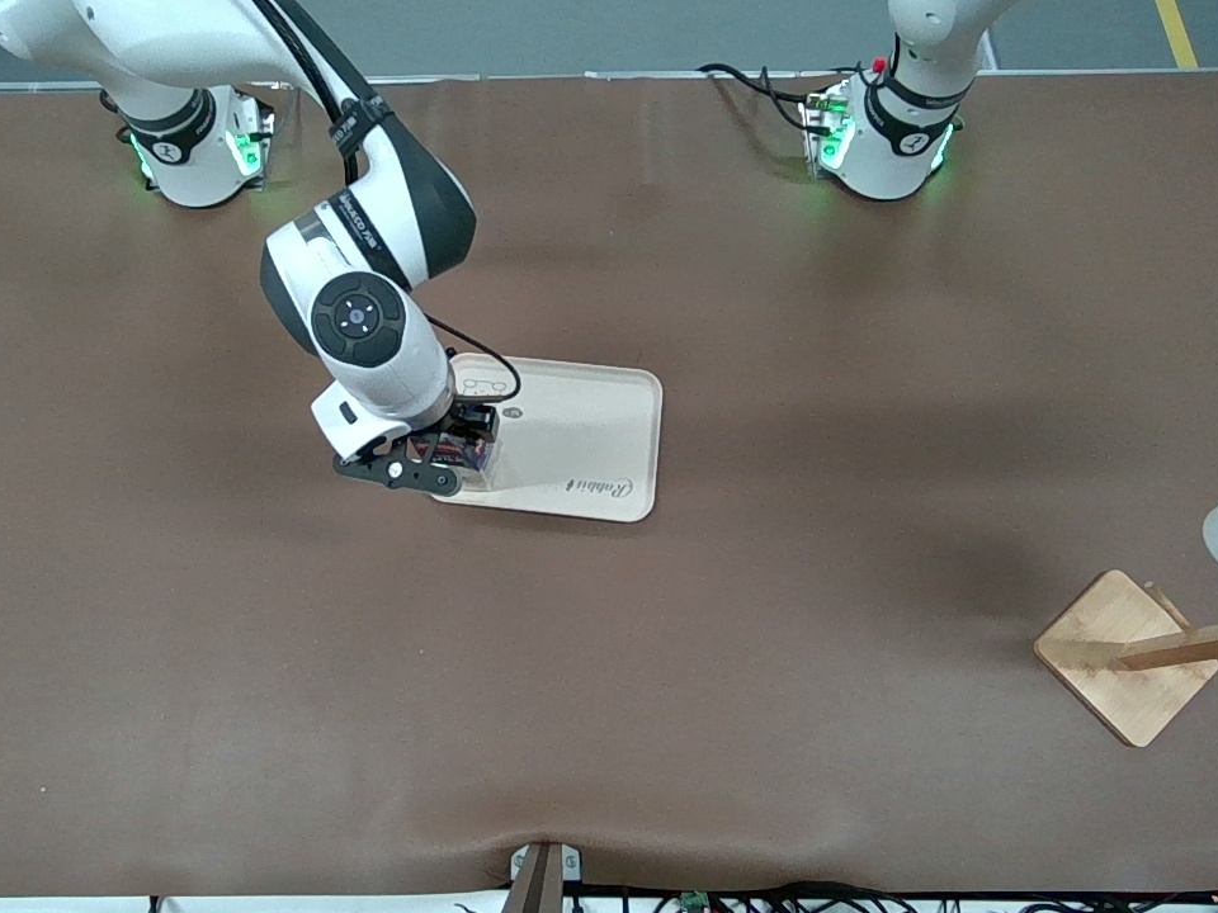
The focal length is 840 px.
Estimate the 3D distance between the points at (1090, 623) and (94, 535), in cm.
127.1
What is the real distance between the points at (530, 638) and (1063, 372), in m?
0.82
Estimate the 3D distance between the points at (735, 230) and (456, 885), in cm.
96.3
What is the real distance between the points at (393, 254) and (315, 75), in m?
0.14
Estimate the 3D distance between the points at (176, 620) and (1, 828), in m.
0.29
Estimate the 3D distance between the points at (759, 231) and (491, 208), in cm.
40.3
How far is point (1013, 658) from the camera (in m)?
1.03
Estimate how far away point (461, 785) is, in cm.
98.7
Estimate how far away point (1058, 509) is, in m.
1.10
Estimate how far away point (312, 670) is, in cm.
104.3
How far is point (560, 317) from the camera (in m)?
1.21
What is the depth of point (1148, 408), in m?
1.14
